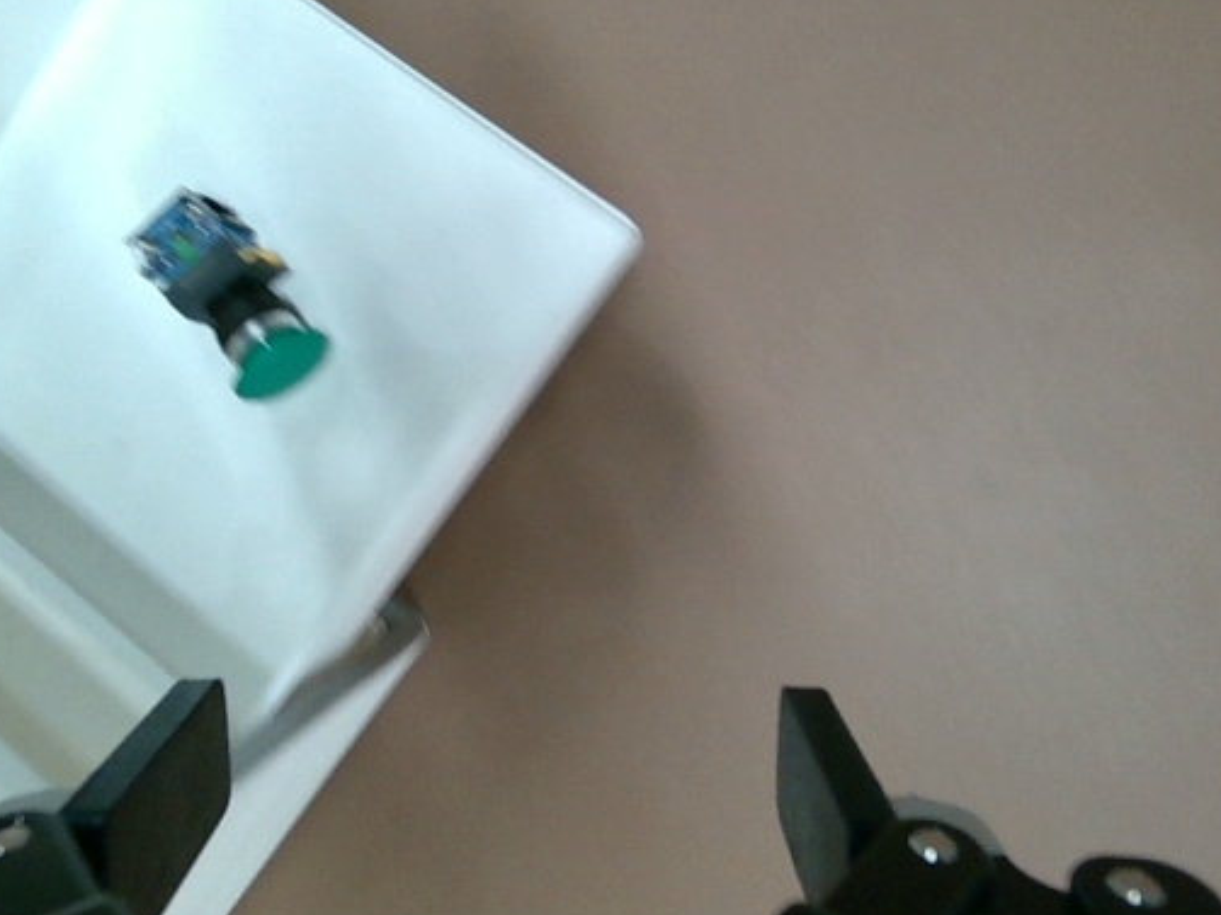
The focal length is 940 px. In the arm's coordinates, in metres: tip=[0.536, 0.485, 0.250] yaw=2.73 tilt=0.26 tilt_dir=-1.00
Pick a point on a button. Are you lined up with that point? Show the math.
Button: pixel (226, 302)
Where the gripper would land: (672, 518)
Gap right in the picture ≈ -0.150 m
Gap up in the picture ≈ 0.091 m
Picture right, in the arm's axes = (cos(yaw), sin(yaw)) = (cos(2.73), sin(2.73)) = (-0.916, 0.400)
Picture up, in the arm's axes = (-sin(yaw), cos(yaw)) = (-0.400, -0.916)
Move = gap right · picture right + gap up · picture up = -0.150 · (-0.916, 0.400) + 0.091 · (-0.400, -0.916) = (0.101, -0.143) m
New position = tip + move = (0.536, 0.485) + (0.101, -0.143) = (0.637, 0.342) m
Distance to move = √(0.101² + (-0.143)²) = 0.175 m
Lined up (within 0.02 m)? 0.175 ≥ 0.02, so no
